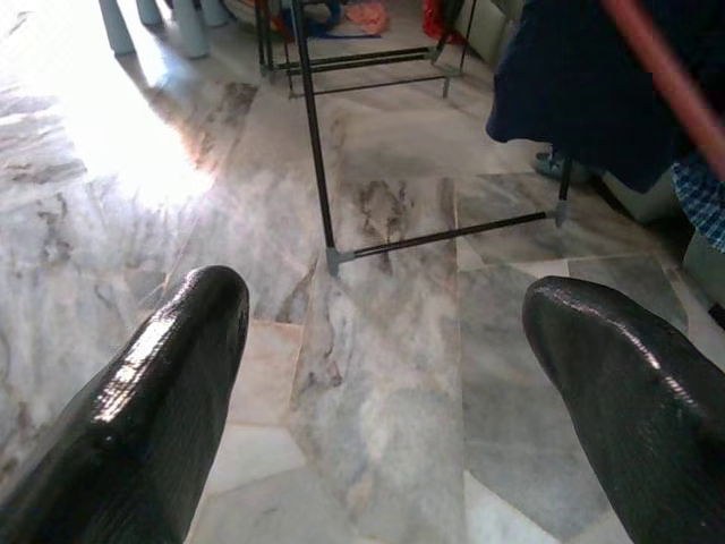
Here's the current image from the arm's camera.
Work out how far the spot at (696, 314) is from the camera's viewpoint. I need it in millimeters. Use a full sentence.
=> Seen from the camera, the spot at (696, 314) lies at a depth of 934 millimeters.
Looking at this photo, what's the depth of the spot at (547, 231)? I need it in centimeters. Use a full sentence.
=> The distance from the camera to the spot at (547, 231) is 106.5 centimeters.
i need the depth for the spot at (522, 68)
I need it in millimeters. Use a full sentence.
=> The spot at (522, 68) has a depth from the camera of 484 millimeters.
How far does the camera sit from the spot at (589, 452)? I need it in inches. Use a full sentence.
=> From the lens, the spot at (589, 452) is about 3.2 inches away.
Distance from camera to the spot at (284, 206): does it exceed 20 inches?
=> yes
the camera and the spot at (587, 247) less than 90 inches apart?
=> yes
